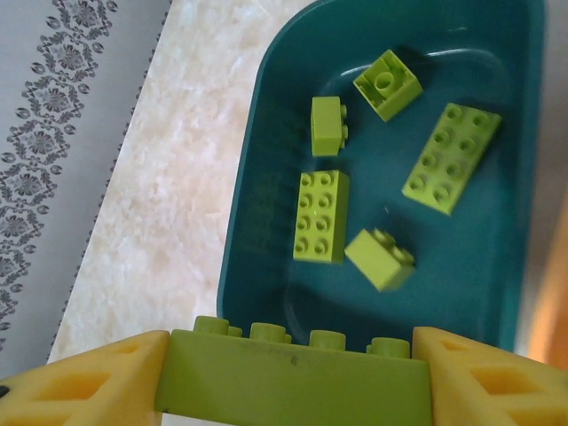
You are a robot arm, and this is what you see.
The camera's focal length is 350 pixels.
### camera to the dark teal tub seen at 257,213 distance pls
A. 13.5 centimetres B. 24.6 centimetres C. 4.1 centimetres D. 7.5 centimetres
B.

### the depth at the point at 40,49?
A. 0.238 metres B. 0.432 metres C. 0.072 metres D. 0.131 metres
B.

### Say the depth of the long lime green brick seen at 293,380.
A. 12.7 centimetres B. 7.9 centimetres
B.

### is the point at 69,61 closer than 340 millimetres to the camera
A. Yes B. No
B.

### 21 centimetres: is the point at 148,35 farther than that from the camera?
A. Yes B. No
A.

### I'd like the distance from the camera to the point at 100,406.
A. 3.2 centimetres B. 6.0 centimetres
B.

